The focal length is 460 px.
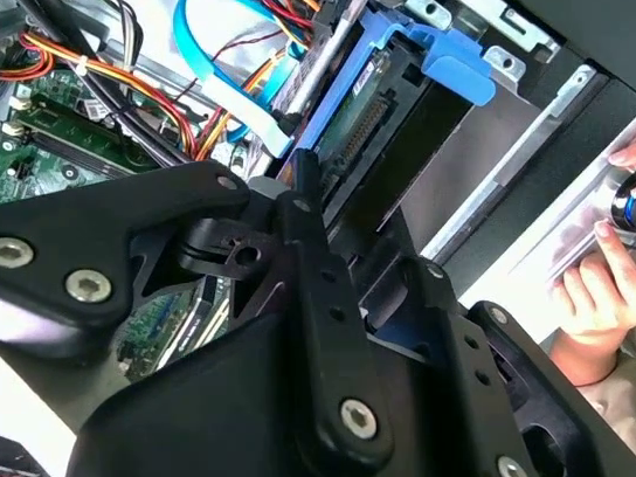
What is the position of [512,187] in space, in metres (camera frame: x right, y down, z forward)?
(0.076, -0.020, 0.182)

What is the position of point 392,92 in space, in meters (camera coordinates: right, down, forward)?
(0.022, -0.043, 0.134)

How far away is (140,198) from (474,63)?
0.310 feet

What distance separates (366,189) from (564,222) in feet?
1.073

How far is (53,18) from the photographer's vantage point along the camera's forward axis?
0.657ft

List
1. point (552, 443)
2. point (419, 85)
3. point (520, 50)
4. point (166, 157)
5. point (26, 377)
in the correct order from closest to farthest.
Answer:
1. point (26, 377)
2. point (552, 443)
3. point (419, 85)
4. point (520, 50)
5. point (166, 157)

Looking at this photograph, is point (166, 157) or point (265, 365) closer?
point (265, 365)

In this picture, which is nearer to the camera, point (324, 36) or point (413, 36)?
point (413, 36)

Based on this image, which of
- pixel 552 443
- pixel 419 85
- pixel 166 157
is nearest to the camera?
pixel 552 443

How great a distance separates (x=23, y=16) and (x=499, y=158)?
272mm

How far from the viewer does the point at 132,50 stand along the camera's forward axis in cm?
24.4

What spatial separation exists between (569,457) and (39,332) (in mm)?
99

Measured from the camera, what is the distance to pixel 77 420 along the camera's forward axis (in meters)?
0.060

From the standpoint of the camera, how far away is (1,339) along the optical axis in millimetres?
62

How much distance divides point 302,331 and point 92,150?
0.267m

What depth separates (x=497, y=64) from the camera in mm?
168

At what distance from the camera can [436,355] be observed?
0.097 meters

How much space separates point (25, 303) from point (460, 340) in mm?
78

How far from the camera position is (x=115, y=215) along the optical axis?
82 millimetres

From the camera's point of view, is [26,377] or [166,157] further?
[166,157]

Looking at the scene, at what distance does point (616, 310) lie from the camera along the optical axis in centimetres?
39.3

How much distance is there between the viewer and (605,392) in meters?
0.539

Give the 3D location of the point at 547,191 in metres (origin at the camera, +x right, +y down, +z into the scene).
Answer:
(0.089, -0.018, 0.182)
